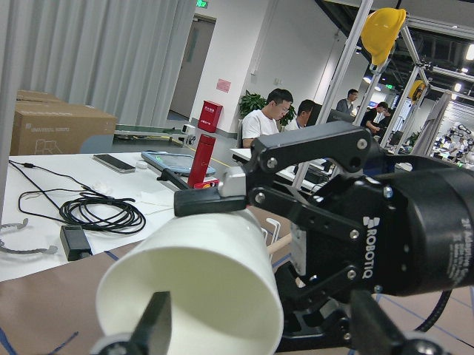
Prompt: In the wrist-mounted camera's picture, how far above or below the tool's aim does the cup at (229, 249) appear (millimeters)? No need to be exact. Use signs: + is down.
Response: -29

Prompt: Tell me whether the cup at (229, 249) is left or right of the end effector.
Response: left

